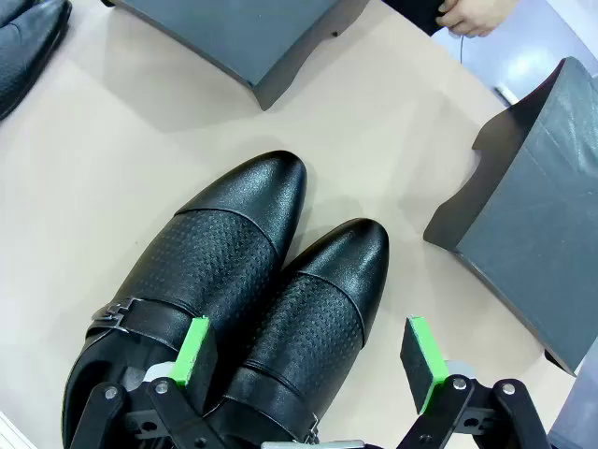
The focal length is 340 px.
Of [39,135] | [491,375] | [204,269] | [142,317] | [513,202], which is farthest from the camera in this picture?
[491,375]

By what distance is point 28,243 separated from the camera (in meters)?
0.23

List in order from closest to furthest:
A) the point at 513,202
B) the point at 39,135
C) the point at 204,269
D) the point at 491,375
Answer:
1. the point at 204,269
2. the point at 513,202
3. the point at 39,135
4. the point at 491,375

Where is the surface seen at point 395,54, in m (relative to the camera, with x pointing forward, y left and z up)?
(0.305, -0.098, 0.179)

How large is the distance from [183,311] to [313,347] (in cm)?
7.5

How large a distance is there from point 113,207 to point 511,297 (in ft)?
1.04

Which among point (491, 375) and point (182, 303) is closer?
point (182, 303)

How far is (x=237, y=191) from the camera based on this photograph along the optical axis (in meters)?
0.22

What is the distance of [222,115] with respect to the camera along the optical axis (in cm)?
26.7

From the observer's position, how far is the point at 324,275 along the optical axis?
0.21 meters

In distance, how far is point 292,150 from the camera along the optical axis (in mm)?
272

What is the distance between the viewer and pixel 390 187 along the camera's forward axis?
281 millimetres

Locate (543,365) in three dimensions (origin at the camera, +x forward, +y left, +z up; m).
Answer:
(0.283, -0.267, -0.147)

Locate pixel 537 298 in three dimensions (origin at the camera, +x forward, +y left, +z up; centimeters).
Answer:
(21.7, -18.7, -5.3)

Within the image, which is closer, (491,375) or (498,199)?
(498,199)

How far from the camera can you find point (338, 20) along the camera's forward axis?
250 mm

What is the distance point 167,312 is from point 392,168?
0.701ft

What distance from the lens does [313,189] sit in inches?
10.63

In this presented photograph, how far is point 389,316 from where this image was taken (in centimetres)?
26.5

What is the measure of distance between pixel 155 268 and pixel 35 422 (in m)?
0.21

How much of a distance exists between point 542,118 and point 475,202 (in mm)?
94

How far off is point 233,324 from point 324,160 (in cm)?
15.4

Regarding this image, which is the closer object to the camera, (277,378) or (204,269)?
(277,378)
